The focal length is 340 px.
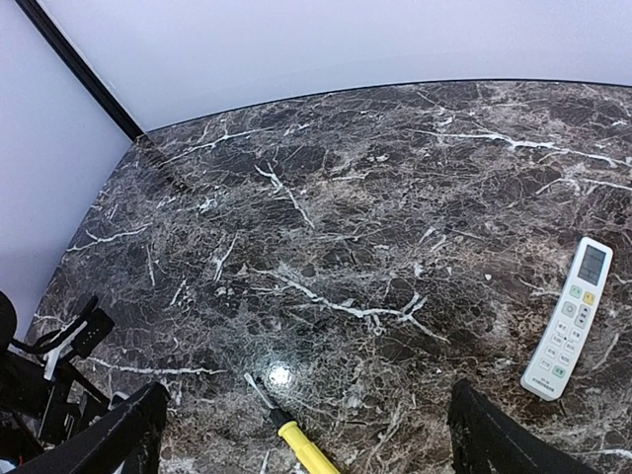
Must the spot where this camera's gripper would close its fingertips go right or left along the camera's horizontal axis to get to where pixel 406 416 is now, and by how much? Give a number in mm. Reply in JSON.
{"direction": "right", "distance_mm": 81}

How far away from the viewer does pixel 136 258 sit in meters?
0.489

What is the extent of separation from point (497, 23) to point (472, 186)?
0.893 ft

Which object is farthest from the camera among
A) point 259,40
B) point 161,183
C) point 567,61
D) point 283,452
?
point 161,183

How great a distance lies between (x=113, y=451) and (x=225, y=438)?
26.7 cm

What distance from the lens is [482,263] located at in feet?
0.951

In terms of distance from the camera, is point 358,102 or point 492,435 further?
point 358,102

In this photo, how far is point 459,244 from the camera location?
31.0 centimetres

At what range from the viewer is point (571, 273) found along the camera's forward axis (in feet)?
0.757

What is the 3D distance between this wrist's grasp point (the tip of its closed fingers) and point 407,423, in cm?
19.4

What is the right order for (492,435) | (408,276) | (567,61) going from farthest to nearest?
(567,61) > (408,276) > (492,435)

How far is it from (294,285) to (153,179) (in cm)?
41.8

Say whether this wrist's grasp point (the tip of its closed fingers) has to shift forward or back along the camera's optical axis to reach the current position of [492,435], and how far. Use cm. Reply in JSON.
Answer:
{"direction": "back", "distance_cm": 2.7}

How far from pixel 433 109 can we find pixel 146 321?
1.597 ft

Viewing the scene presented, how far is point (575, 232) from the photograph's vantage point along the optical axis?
0.863 feet

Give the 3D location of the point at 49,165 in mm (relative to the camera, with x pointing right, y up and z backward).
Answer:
(-587, 165, -609)

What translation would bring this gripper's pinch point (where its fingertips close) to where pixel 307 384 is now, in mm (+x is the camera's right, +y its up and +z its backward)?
(1, -82, -196)

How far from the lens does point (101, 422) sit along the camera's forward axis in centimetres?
6.3

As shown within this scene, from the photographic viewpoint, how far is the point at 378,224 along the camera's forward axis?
359mm

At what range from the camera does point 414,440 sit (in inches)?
9.00

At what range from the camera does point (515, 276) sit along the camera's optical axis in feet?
0.883

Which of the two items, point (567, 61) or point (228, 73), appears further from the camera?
point (228, 73)

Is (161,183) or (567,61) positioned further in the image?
(161,183)

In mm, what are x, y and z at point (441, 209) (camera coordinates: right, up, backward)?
(143, 30, -339)

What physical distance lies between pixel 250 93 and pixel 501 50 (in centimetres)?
46.6

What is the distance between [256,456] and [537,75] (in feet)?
2.088

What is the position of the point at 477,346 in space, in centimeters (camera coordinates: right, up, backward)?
(14.5, -9.2, -25.2)
